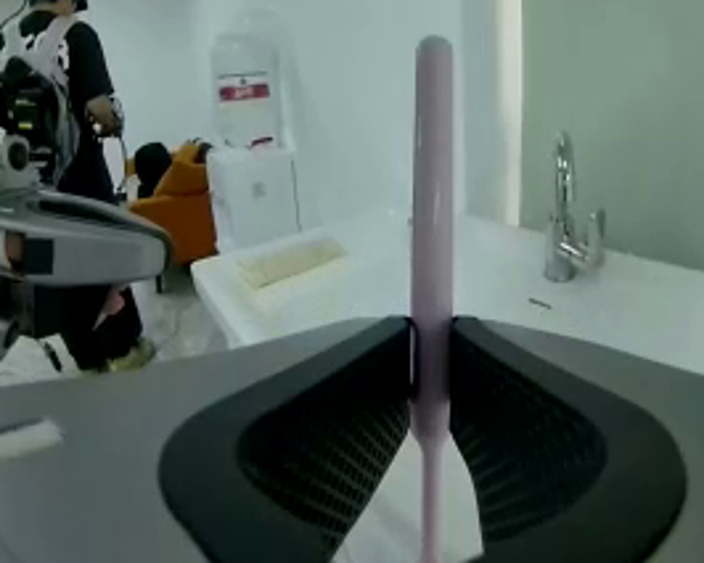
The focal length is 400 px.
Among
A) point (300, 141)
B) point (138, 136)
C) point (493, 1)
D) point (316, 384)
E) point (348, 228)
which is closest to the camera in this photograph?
point (316, 384)

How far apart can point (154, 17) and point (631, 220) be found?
14.542 feet

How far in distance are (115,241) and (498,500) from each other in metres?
0.209

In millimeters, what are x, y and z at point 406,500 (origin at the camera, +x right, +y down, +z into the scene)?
(39, 192, 354)

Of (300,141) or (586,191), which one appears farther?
(300,141)

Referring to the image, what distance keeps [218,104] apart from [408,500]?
4.952 feet

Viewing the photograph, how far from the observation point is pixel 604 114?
0.599 m

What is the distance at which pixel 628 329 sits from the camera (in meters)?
0.506

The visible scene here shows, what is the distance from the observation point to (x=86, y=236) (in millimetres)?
205

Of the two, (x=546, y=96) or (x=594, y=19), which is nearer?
(x=594, y=19)

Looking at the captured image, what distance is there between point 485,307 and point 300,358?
61.2 cm

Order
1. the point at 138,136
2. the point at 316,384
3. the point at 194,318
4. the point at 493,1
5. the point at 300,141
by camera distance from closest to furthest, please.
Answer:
1. the point at 316,384
2. the point at 493,1
3. the point at 300,141
4. the point at 194,318
5. the point at 138,136

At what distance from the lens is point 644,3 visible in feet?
1.446

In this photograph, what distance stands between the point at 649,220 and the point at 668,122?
0.189m

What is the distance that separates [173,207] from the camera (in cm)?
216.2

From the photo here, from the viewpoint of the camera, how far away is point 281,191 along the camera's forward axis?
1.629 meters

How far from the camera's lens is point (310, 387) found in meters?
0.083

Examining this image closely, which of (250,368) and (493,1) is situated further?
(493,1)

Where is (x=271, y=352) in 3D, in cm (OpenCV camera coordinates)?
(-1.9, 1.7, 9.9)

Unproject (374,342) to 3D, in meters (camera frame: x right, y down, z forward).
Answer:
(0.005, 0.015, 0.103)

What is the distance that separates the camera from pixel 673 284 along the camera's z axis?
491 millimetres

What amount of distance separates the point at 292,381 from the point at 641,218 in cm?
77.0

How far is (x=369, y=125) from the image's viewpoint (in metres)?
1.031
